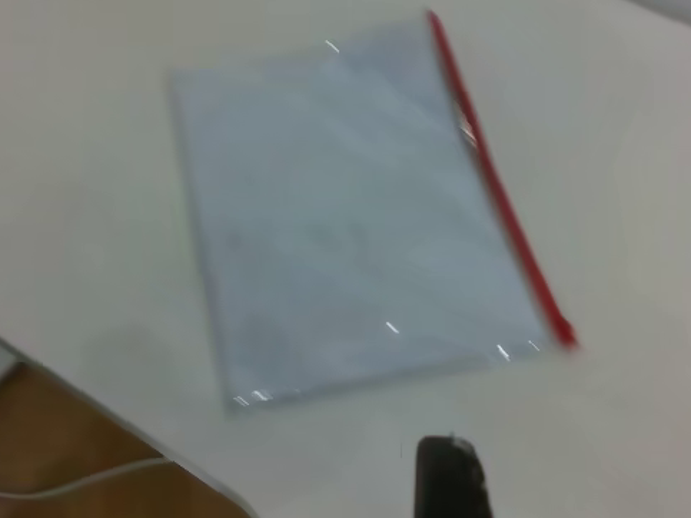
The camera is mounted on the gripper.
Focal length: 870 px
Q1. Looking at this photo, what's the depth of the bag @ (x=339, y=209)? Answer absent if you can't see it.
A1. Roughly 0.641 meters

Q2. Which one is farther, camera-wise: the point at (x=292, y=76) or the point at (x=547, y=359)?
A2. The point at (x=292, y=76)

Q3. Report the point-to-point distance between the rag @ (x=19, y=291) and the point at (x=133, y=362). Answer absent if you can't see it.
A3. absent

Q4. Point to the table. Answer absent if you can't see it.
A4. (x=26, y=80)

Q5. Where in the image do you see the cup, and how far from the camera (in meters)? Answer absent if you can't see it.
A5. absent

